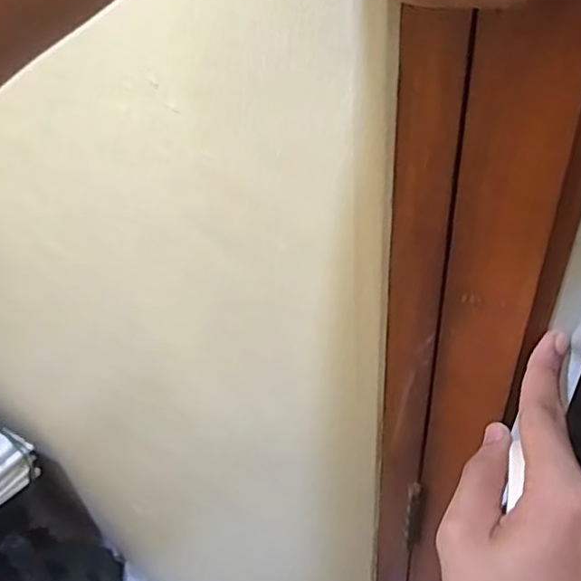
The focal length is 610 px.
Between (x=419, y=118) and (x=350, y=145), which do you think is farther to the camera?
(x=350, y=145)

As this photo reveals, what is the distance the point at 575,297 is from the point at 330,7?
180 mm

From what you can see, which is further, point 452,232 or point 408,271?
point 408,271

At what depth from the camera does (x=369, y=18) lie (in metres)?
0.261

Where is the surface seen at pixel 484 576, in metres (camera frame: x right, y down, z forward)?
(0.082, 0.121, 0.245)

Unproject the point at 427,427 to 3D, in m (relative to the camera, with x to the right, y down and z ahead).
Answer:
(0.096, 0.095, 0.408)

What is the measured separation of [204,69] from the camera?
345mm

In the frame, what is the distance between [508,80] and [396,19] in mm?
53

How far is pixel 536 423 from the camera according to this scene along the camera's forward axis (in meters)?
0.274

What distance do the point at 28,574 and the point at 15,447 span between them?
23.6cm

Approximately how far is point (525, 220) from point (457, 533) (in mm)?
146

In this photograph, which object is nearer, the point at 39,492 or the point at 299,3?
the point at 299,3

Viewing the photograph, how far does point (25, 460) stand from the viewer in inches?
44.64

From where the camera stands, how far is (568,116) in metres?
0.233

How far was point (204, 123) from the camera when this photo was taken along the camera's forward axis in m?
0.370

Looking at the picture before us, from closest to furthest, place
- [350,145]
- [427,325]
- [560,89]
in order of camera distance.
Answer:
[560,89]
[350,145]
[427,325]

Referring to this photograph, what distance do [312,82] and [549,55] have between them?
115 mm

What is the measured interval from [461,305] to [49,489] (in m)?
1.181

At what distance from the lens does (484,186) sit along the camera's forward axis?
0.905 ft

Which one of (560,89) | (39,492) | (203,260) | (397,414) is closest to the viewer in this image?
(560,89)

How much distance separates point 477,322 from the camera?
1.071 feet

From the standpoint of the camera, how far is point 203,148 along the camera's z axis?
0.385 m

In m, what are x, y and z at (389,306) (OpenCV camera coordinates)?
(0.060, 0.010, 0.358)
